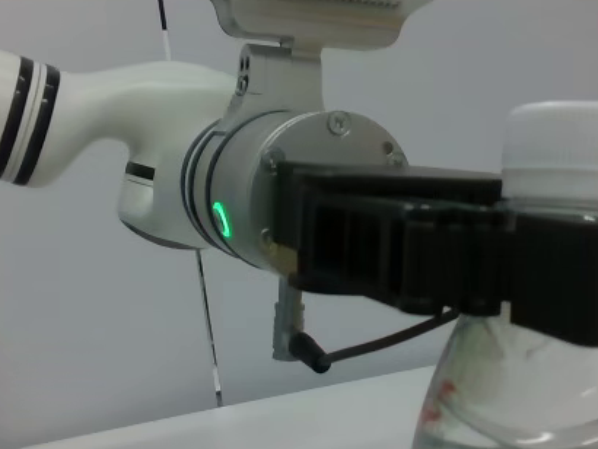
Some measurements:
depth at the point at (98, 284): 79.1 centimetres
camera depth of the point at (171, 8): 78.1 centimetres
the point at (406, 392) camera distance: 77.2 centimetres
